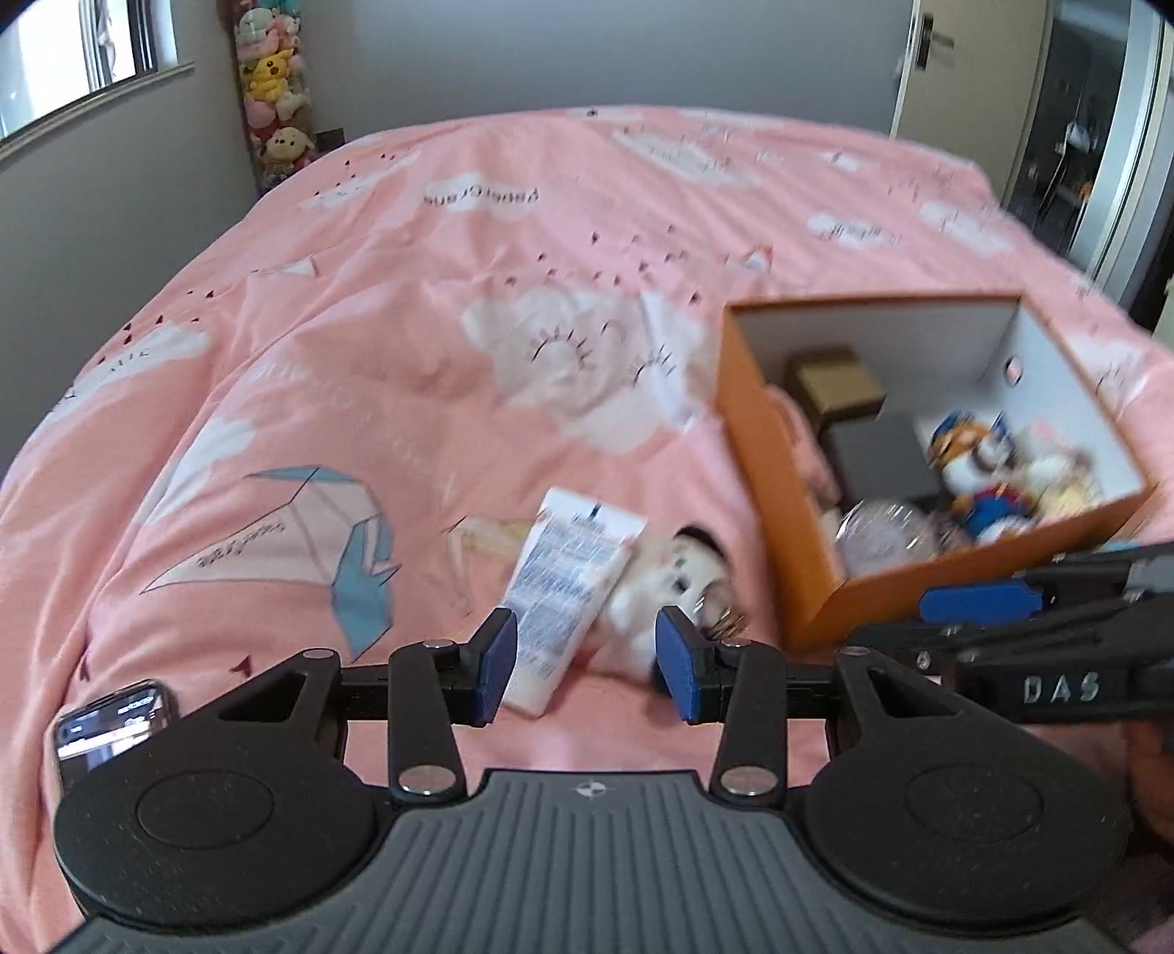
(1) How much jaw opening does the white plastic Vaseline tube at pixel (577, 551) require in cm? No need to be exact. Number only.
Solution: 5
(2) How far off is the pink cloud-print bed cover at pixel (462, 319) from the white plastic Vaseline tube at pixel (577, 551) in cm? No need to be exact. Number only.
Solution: 25
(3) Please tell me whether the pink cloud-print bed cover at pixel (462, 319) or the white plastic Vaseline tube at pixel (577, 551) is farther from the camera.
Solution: pink cloud-print bed cover
